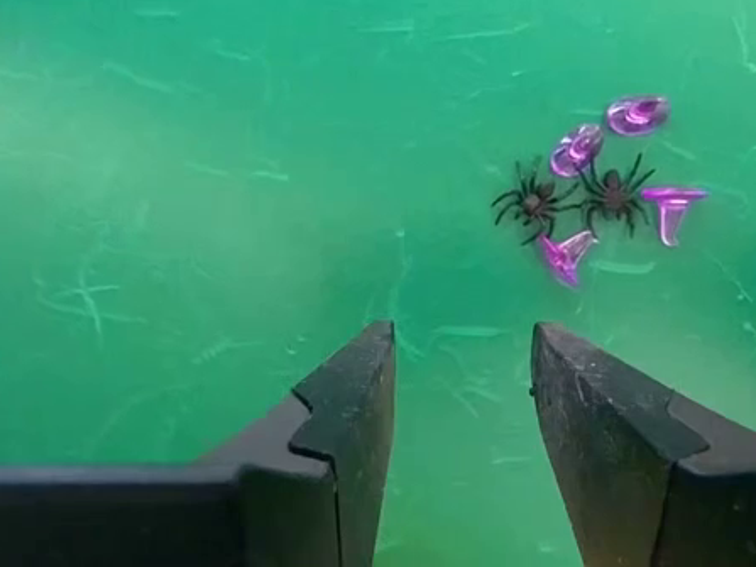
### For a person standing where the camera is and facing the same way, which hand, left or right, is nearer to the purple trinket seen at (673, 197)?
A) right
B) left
A

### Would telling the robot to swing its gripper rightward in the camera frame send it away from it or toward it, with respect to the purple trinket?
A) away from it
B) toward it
B

